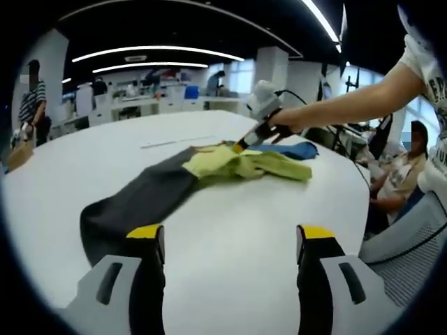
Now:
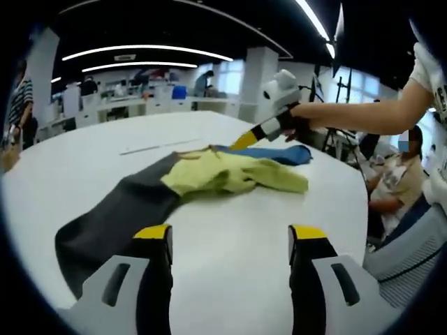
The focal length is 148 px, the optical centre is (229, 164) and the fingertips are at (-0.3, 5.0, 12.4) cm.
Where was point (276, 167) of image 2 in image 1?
[283, 159]
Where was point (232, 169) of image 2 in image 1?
[243, 160]
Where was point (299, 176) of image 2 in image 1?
[304, 166]
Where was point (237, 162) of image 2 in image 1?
[247, 155]
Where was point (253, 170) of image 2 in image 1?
[262, 161]
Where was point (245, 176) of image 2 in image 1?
[255, 166]
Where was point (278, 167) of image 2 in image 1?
[285, 159]
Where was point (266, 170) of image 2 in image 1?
[274, 161]
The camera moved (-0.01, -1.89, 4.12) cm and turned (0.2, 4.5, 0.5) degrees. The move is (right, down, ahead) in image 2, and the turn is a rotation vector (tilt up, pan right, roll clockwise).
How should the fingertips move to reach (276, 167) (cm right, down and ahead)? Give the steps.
Same point in image 1: (283, 159)
Lens distortion: small
Without the rotation = (283, 159) rotated by (-0.2, -4.5, -0.5) degrees = (270, 159)
Shift in y = 159 - 167 = -8 px, too small to triangulate
Depth ≈ 31.0 cm
Right of the camera ≈ 10.3 cm
Down from the camera ≈ 0.7 cm
From the fingertips = (right, down, depth) - fingertips = (10.3, 0.7, 31.0) - (-0.3, 5.0, 12.4) = (10.6, -4.3, 18.6) cm
Between the fingers? no
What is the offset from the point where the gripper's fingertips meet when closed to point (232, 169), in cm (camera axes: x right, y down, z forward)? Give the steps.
Same point in image 1: (243, 160)
Lens distortion: small
Without the rotation = (243, 160) rotated by (-0.2, -4.5, -0.5) degrees = (231, 160)
Shift in y = 160 - 169 = -9 px, too small to triangulate
Depth ≈ 29.5 cm
Right of the camera = (x - centre x) × depth / focal length = (232 - 229) × 29.5 / 148 = 0.6 cm
Down from the camera = (y - centre y) × depth / focal length = (169 - 164) × 29.5 / 148 = 1.0 cm
From the fingertips = (right, down, depth) - fingertips = (0.6, 1.0, 29.5) - (-0.3, 5.0, 12.4) = (0.9, -4.0, 17.1) cm
Between the fingers? no
